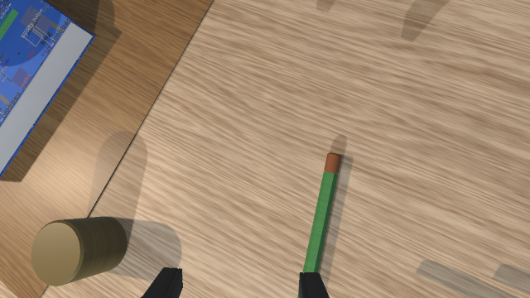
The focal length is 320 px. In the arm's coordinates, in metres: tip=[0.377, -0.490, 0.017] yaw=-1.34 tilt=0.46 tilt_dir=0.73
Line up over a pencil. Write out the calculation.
Pencil: at (322, 213)
Going straight down, the gripper lands at: (283, 245)
Gap right in the image ≈ 0.027 m
Gap up in the image ≈ 0.023 m
Image right, in the arm's axes = (cos(yaw), sin(yaw)) = (cos(-1.34), sin(-1.34)) = (0.229, -0.973)
Image up, in the arm's axes = (-sin(yaw), cos(yaw)) = (0.973, 0.229)
Move = gap right × image right + gap up × image up = 0.027 × (0.229, -0.973) + 0.023 × (0.973, 0.229) = (0.029, -0.021) m
Goal = tip + move = (0.377, -0.490) + (0.029, -0.021) = (0.406, -0.511) m
Length of the move = √(0.029² + (-0.021)²) = 0.036 m
Lined up before the move (within 0.02 m)? 0.036 ≥ 0.02, so no
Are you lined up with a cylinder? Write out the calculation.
Cylinder: at (77, 249)
Going straight down, the gripper lands at: (283, 245)
Gap right in the image ≈ -0.126 m
Gap up in the image ≈ -0.004 m
Image right, in the arm's axes = (cos(yaw), sin(yaw)) = (cos(-1.34), sin(-1.34)) = (0.229, -0.973)
Image up, in the arm's axes = (-sin(yaw), cos(yaw)) = (0.973, 0.229)
Move = gap right × image right + gap up × image up = -0.126 × (0.229, -0.973) + (-0.004) × (0.973, 0.229) = (-0.033, 0.122) m
Goal = tip + move = (0.377, -0.490) + (-0.033, 0.122) = (0.344, -0.368) m
Length of the move = √((-0.033)² + 0.122²) = 0.126 m
Lined up (within 0.02 m)? 0.126 ≥ 0.02, so no
